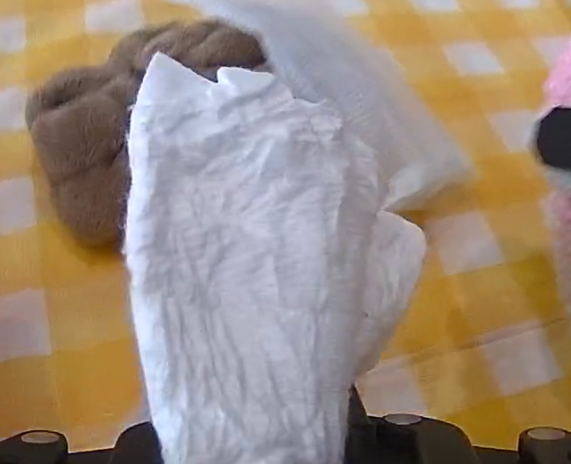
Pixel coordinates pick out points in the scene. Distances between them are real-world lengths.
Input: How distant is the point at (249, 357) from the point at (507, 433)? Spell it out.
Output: six inches
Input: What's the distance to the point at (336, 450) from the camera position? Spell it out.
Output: three inches
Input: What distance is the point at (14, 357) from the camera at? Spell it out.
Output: eight inches
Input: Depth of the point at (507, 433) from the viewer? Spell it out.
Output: eight inches
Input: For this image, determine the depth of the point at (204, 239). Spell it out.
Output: four inches
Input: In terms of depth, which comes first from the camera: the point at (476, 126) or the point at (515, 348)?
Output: the point at (515, 348)
